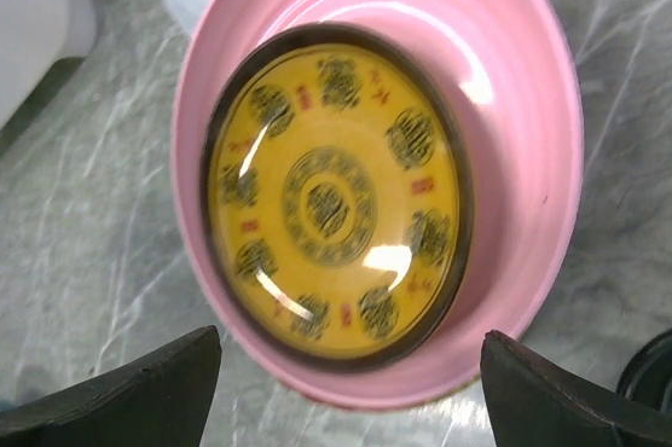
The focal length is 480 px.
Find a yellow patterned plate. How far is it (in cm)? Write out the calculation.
Pixel: (336, 176)
Endpoints: (337, 24), (337, 367)
Apparent size = 367 − 24 = 343 px
Real size ≈ 14.6 cm
Depth = focal length × real size / apparent size = 480 × 14.6 / 343 = 20.4 cm
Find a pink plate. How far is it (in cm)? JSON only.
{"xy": [494, 52], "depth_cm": 16.4}
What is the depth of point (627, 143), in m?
0.188
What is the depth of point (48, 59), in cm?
38.6
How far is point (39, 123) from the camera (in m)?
0.447
